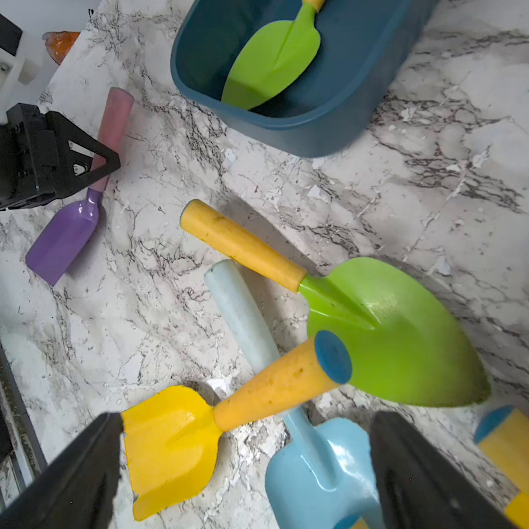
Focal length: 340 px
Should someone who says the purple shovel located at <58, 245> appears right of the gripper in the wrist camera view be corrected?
Yes
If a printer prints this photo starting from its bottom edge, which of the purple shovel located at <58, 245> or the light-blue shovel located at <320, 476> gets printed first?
The light-blue shovel
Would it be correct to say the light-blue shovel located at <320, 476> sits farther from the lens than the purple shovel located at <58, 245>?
No
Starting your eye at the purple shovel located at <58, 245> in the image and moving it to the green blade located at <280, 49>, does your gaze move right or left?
Right
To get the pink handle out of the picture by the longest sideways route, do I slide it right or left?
Right
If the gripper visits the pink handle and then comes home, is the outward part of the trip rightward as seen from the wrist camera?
No
